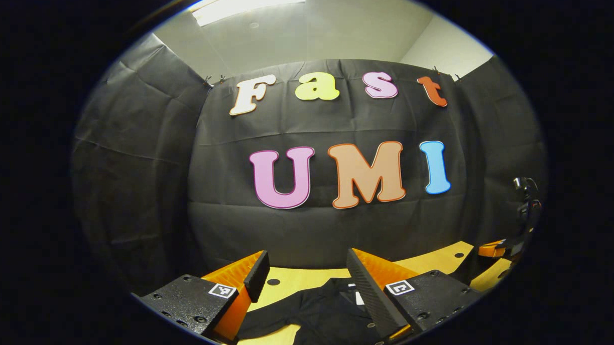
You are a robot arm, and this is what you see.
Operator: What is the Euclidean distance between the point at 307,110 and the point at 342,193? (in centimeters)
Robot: 45.6 centimeters
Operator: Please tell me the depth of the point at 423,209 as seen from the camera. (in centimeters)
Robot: 52.6 centimeters
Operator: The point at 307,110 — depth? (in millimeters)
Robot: 690 millimeters
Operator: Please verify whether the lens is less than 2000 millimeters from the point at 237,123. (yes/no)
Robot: yes
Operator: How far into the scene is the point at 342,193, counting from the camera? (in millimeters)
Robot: 602 millimeters
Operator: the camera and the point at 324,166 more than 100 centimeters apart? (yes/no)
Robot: no
